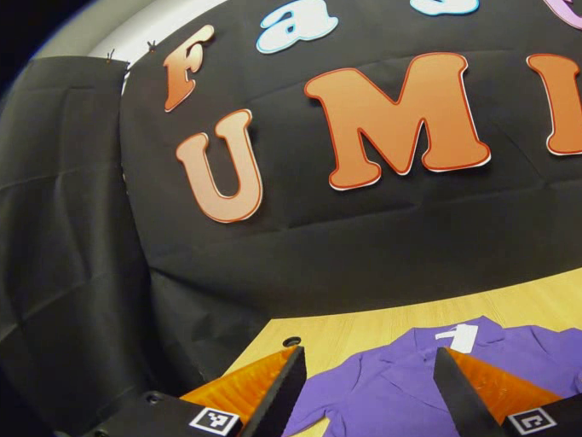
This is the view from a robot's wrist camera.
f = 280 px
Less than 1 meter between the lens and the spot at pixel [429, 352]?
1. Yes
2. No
1. Yes
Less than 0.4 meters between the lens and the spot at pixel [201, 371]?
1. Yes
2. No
2. No
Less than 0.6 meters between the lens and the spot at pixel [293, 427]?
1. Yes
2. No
1. Yes
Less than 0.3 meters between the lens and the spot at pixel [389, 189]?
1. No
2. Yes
1. No
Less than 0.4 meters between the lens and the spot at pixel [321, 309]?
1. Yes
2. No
2. No
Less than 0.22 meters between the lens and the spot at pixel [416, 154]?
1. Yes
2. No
2. No
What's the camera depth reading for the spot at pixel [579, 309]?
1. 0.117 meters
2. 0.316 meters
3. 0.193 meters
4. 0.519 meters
2. 0.316 meters
